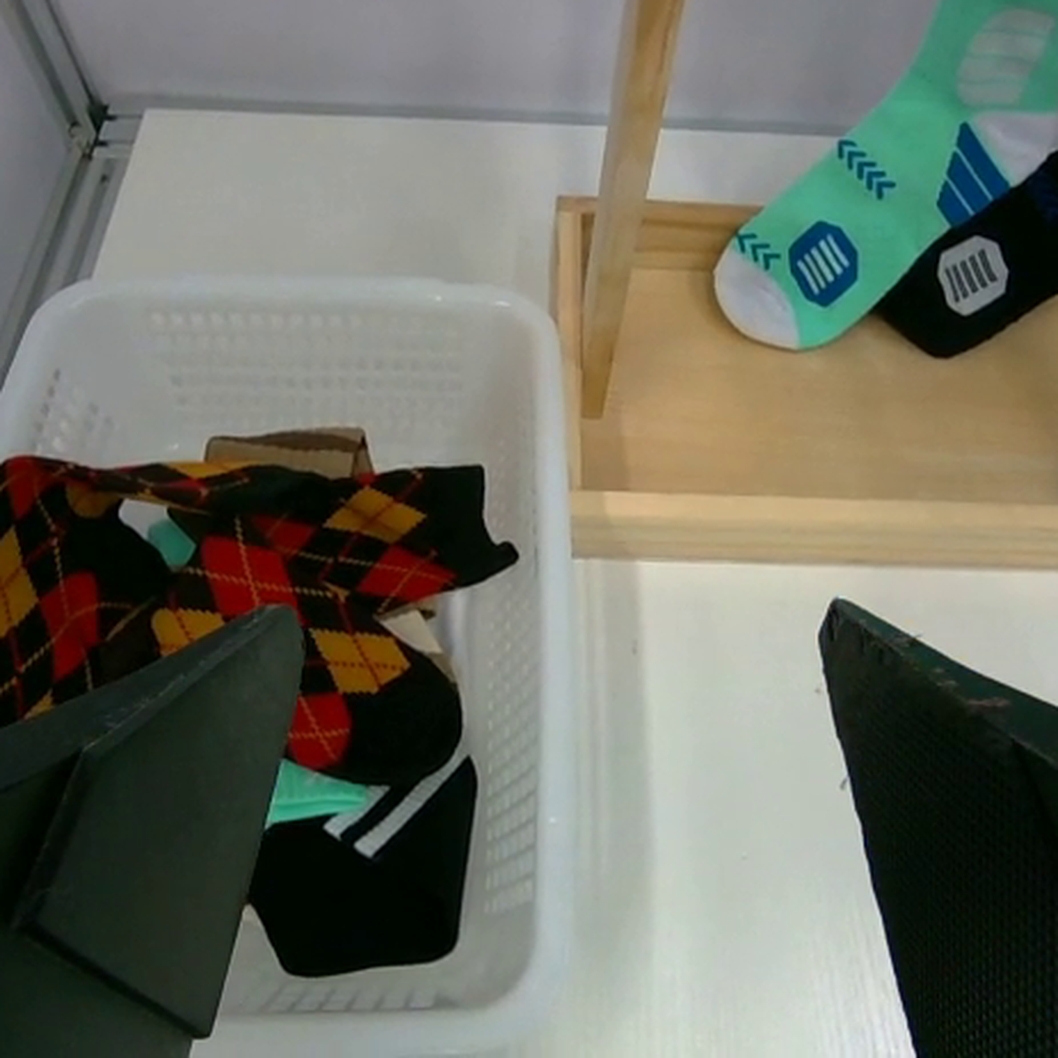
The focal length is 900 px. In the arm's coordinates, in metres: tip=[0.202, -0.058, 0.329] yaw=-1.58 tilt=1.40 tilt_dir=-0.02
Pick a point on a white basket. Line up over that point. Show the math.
White basket: pixel (135, 371)
Spot straight below the gripper: (519, 858)
Error right in the image: about -0.212 m
Error up in the image: about 0.247 m
Image right, in the arm's axes = (cos(yaw), sin(yaw)) = (cos(-1.58), sin(-1.58)) = (-0.009, -1.000)
Image up, in the arm's axes = (-sin(yaw), cos(yaw)) = (1.000, -0.009)
Move = error right * image right + error up * image up = -0.212 * (-0.009, -1.000) + 0.247 * (1.000, -0.009) = (0.249, 0.210) m
New position = tip + move = (0.202, -0.058) + (0.249, 0.210) = (0.451, 0.152) m
Distance to move = sqrt(0.249^2 + 0.210^2) = 0.326 m
Lined up before moving (within 0.02 m)? 0.326 >= 0.02, so no
